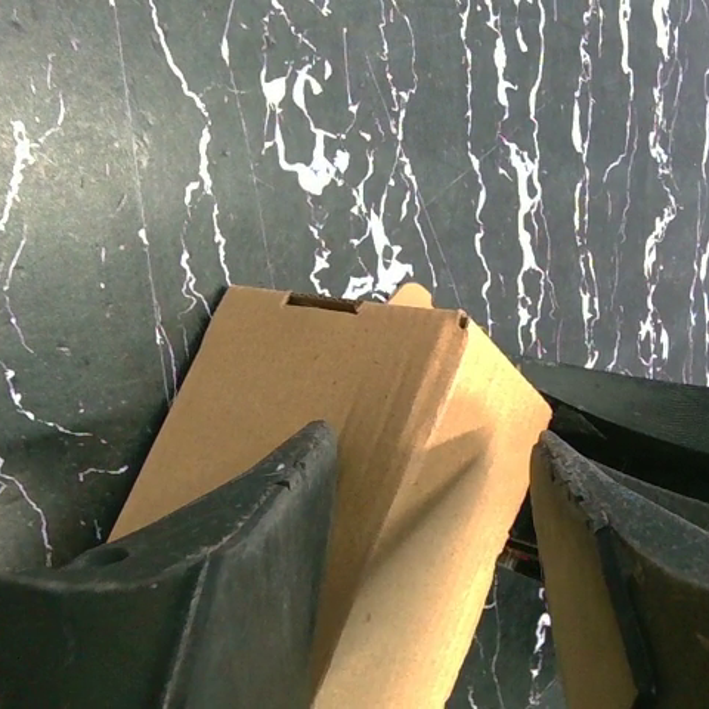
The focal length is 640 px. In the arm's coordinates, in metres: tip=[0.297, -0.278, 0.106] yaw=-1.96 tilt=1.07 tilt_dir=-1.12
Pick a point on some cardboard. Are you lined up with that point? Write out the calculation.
Cardboard: pixel (390, 370)
Going straight down, the gripper lands at: (431, 436)
Gap right in the image ≈ -0.006 m
Gap up in the image ≈ 0.017 m
Image right, in the arm's axes = (cos(yaw), sin(yaw)) = (cos(-1.96), sin(-1.96)) = (-0.379, -0.925)
Image up, in the arm's axes = (-sin(yaw), cos(yaw)) = (0.925, -0.379)
Move = gap right * image right + gap up * image up = -0.006 * (-0.379, -0.925) + 0.017 * (0.925, -0.379) = (0.018, -0.001) m
Target = tip + move = (0.297, -0.278) + (0.018, -0.001) = (0.315, -0.279) m
Distance to move = sqrt(0.018^2 + (-0.001)^2) = 0.018 m
Lined up (within 0.02 m)? 0.018 < 0.02, so yes
